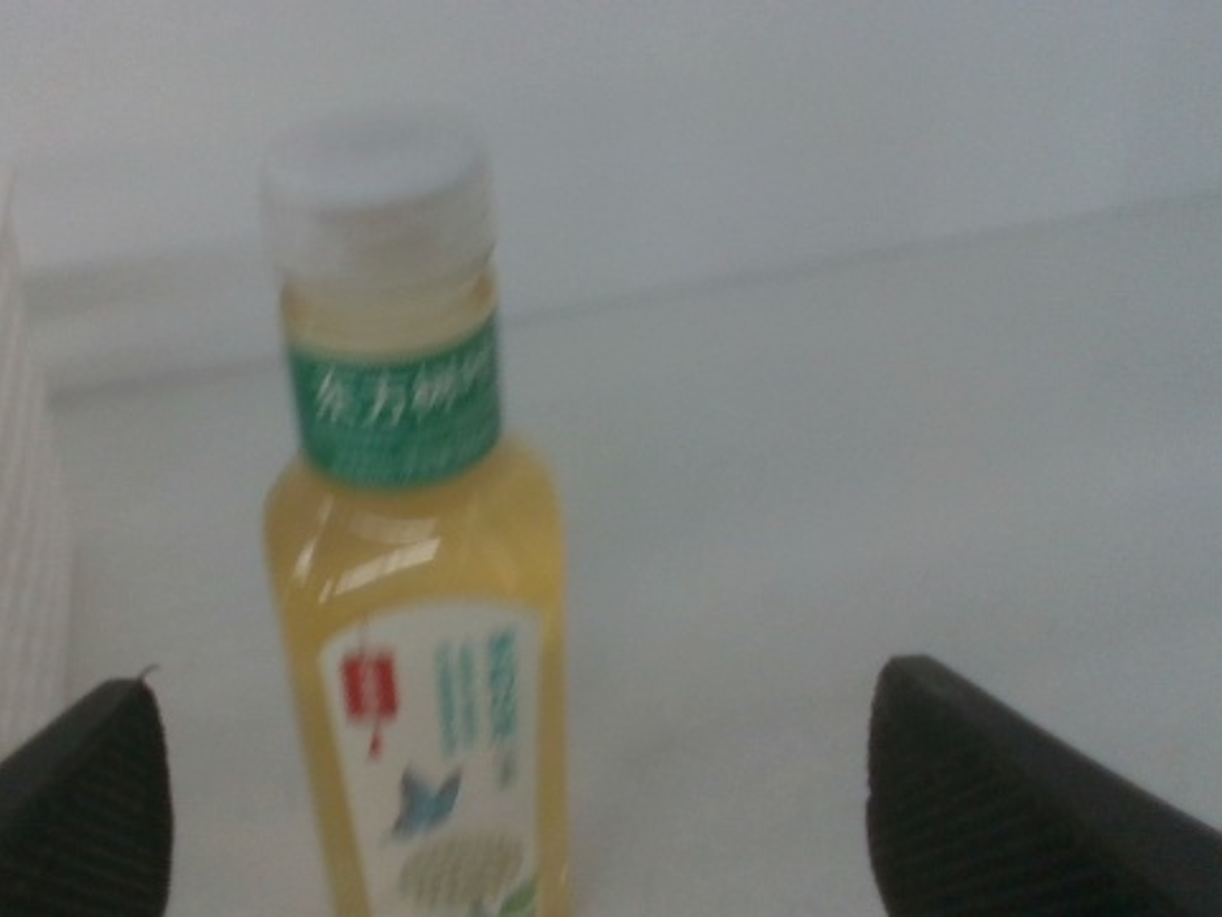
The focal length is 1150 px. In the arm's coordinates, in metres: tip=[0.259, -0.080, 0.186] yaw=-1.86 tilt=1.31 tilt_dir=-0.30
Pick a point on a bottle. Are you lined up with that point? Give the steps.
Bottle: pixel (413, 533)
Spot straight below the gripper: below the picture
Error right in the picture ≈ -0.017 m
Error up in the picture ≈ 0.092 m
Picture right, in the arm's axes = (cos(yaw), sin(yaw)) = (cos(-1.86), sin(-1.86)) = (-0.285, -0.958)
Picture up, in the arm's axes = (-sin(yaw), cos(yaw)) = (0.958, -0.285)
Move = error right * picture right + error up * picture up = -0.017 * (-0.285, -0.958) + 0.092 * (0.958, -0.285) = (0.093, -0.010) m
Target = tip + move = (0.259, -0.080) + (0.093, -0.010) = (0.352, -0.090) m
Length of the move = sqrt(0.093^2 + (-0.010)^2) = 0.094 m
Lined up (within 0.02 m)? 0.094 >= 0.02, so no
